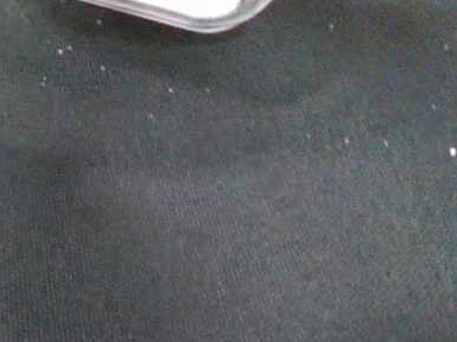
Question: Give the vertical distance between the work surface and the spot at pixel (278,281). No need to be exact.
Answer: 0cm

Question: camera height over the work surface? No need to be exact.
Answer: 9cm

